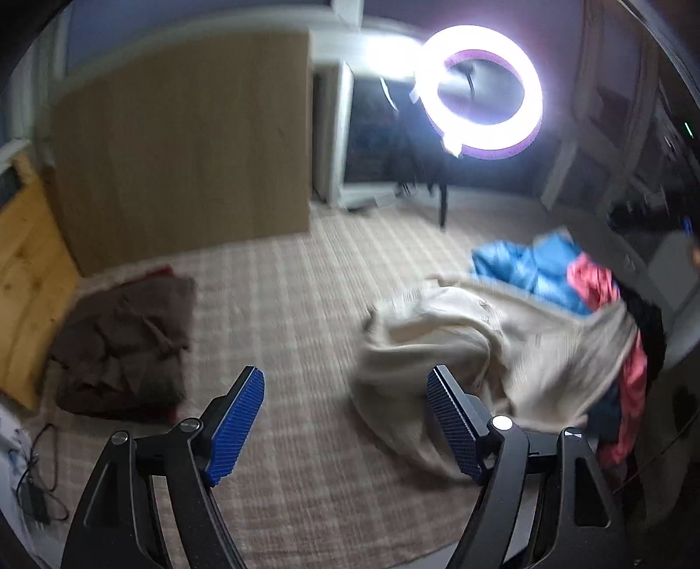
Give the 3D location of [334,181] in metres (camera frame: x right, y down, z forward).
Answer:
(-0.031, -0.253, 0.571)

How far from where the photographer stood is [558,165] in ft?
2.35

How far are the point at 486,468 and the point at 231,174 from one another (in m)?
0.50

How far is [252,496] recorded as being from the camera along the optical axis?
0.692ft

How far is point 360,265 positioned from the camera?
0.47 m

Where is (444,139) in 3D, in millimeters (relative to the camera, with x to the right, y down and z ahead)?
(207, -326, 476)

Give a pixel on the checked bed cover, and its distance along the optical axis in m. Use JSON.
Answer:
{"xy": [297, 306], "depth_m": 0.395}

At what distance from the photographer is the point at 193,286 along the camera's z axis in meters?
0.38

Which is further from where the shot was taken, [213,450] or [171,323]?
[171,323]

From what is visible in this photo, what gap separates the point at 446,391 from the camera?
9.2 centimetres

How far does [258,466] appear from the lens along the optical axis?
23.7 centimetres

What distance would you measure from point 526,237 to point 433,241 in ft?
1.11

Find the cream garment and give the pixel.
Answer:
[459, 349]

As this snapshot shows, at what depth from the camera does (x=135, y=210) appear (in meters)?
0.37

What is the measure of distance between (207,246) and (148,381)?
12.11 inches

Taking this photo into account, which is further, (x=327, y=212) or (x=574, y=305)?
(x=327, y=212)

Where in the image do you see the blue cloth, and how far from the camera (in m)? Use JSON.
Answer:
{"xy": [524, 267], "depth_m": 0.398}

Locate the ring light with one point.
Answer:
(481, 91)

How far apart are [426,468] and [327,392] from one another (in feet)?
0.50

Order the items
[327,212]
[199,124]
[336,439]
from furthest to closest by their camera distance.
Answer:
[327,212]
[199,124]
[336,439]

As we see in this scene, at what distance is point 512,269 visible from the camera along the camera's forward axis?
1.359 ft
